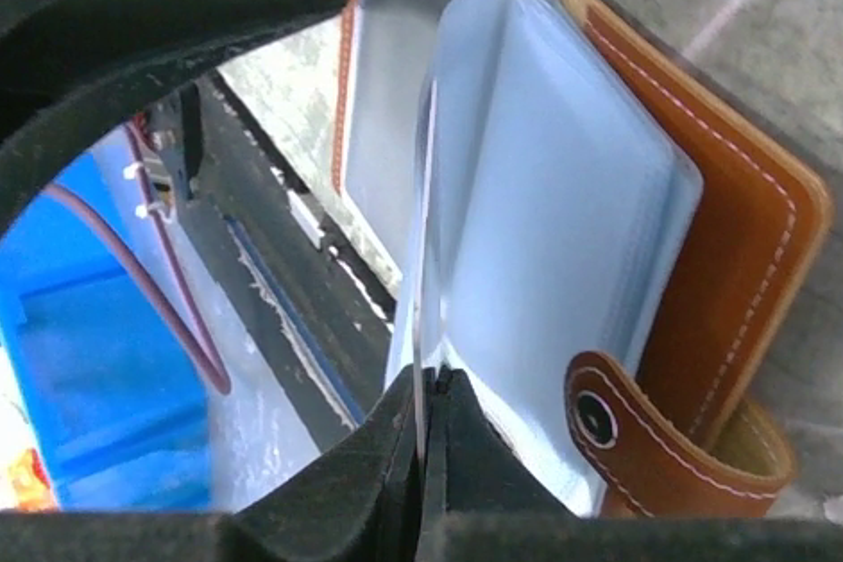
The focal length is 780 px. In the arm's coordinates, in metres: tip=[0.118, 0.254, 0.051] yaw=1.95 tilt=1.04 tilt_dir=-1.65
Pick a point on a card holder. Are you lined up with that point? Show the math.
Card holder: pixel (686, 450)
Where the gripper would land if lowered straight down: (543, 342)
Error right in the image: about 0.043 m
Error up in the image: about 0.003 m
Image right, in the arm's axes = (cos(yaw), sin(yaw)) = (cos(1.95), sin(1.95)) = (-0.370, 0.929)
Image up, in the arm's axes = (-sin(yaw), cos(yaw)) = (-0.929, -0.370)
Move = error right * image right + error up * image up = 0.043 * (-0.370, 0.929) + 0.003 * (-0.929, -0.370) = (-0.019, 0.039) m
Goal = tip + move = (0.118, 0.254) + (-0.019, 0.039) = (0.099, 0.293) m
Distance to move = sqrt((-0.019)^2 + 0.039^2) = 0.043 m
Lined up (within 0.02 m)? 0.043 >= 0.02, so no
